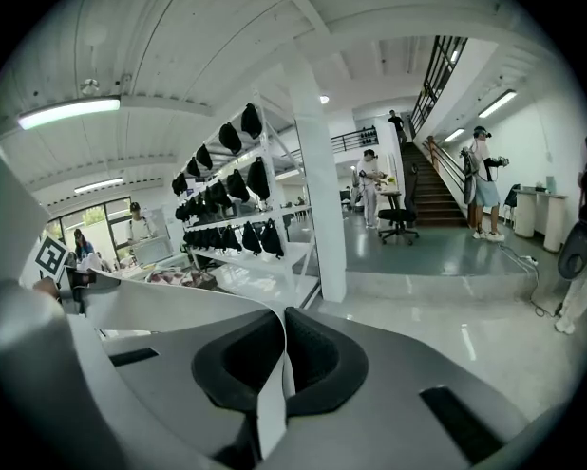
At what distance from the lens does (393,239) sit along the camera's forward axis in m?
2.015

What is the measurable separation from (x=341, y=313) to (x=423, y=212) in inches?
112.77

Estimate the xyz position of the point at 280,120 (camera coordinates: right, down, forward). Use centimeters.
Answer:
(-11.0, -104.6, 111.0)

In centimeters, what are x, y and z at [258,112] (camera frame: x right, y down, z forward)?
(-22.1, -80.5, 76.6)

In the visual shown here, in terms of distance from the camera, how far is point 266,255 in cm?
134.8

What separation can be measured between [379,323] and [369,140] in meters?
6.926

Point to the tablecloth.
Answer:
(177, 305)

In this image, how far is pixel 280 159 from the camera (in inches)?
41.96

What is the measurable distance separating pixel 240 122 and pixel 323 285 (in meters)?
1.680

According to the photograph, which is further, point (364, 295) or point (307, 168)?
point (364, 295)

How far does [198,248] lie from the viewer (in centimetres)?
195.3

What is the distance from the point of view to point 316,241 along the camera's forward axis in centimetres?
135.4

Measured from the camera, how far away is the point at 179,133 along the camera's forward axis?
1911mm

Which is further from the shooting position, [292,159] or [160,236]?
[160,236]

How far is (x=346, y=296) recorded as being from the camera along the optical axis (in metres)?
1.444

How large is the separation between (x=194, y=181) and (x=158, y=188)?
135.5 centimetres

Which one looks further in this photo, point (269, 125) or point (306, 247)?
point (306, 247)

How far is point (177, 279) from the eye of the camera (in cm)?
91.7
